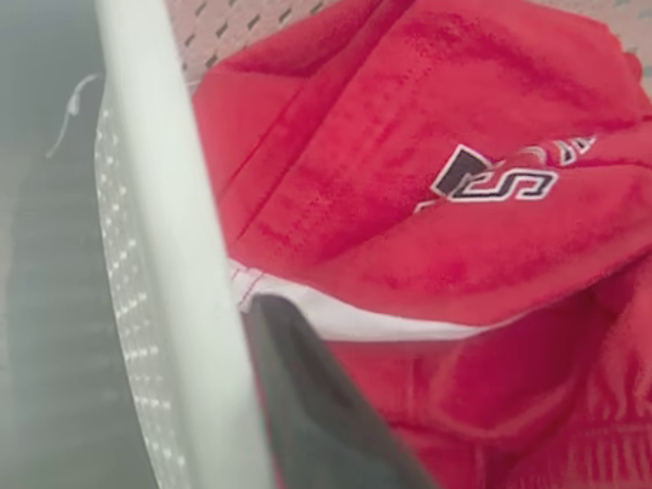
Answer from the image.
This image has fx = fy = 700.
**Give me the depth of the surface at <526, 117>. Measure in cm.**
24 centimetres

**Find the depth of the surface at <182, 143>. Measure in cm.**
9 centimetres

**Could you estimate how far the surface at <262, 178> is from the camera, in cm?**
23 centimetres

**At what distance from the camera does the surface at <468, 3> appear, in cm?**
22 centimetres

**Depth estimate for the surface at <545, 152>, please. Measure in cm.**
22 centimetres

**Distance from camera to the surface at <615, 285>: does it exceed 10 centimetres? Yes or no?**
yes

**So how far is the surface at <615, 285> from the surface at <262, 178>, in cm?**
10 centimetres

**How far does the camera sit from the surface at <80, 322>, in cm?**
23 centimetres

